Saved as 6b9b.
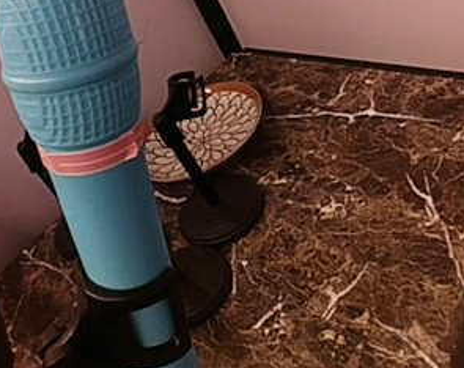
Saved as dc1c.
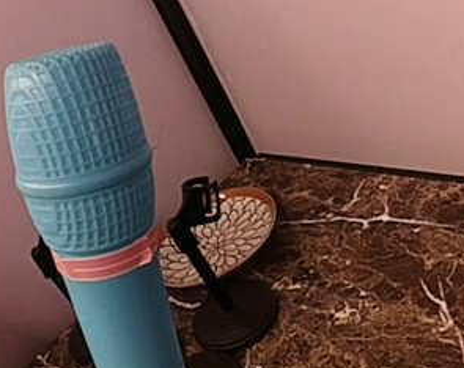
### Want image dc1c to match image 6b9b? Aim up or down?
down

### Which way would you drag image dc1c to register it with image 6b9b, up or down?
up

